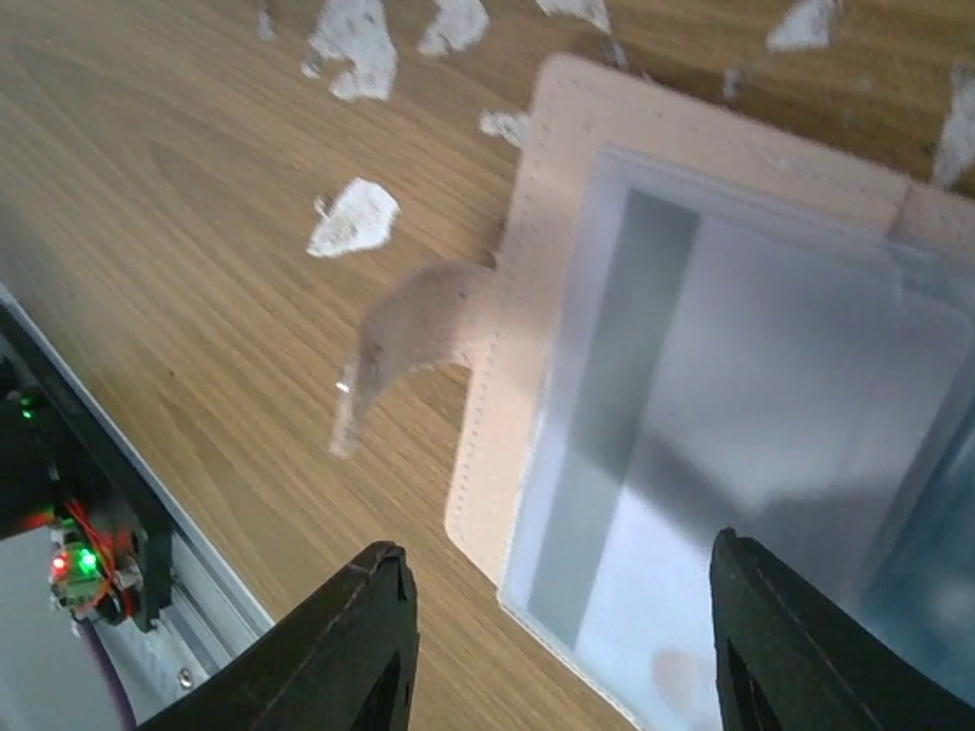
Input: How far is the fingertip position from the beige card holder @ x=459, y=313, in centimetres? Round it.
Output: I estimate 6 cm.
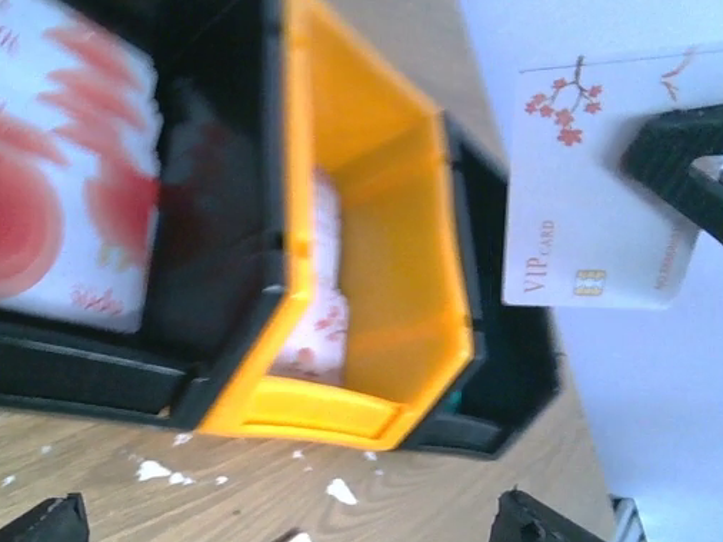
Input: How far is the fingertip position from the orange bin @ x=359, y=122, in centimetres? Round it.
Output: I estimate 26 cm.
